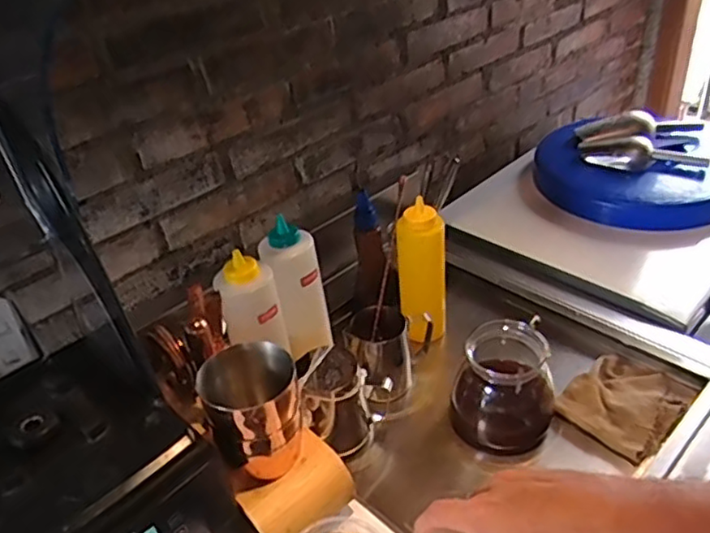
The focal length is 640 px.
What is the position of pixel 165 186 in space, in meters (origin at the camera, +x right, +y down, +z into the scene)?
(-0.240, -0.102, 0.822)

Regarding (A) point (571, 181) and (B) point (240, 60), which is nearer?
(B) point (240, 60)

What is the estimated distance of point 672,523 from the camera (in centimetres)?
35.3

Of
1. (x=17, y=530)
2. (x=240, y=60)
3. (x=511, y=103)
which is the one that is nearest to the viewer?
(x=17, y=530)

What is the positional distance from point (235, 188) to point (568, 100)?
0.945 meters

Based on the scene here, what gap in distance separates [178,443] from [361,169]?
24.30 inches

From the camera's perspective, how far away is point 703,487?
367 mm

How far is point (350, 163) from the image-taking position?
40.84 inches

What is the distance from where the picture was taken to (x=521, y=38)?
1245 mm

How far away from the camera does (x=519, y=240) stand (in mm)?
1163

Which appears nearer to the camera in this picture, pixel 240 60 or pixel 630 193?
pixel 240 60

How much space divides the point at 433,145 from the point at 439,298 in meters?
0.394

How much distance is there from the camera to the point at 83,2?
680 mm

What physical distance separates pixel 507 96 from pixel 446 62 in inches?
8.93

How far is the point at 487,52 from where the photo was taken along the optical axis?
1194 millimetres

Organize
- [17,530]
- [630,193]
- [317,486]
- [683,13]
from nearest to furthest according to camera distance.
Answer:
[17,530], [317,486], [630,193], [683,13]

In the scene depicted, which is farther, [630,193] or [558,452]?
[630,193]

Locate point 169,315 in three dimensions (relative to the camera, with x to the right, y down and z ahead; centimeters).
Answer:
(-25.2, 6.7, 87.5)

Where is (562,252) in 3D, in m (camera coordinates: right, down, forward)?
(0.373, -0.025, 1.126)

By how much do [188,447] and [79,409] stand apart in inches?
4.28

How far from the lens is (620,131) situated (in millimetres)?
1166

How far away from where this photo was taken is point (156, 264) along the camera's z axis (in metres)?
0.856

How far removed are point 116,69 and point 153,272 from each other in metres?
0.263
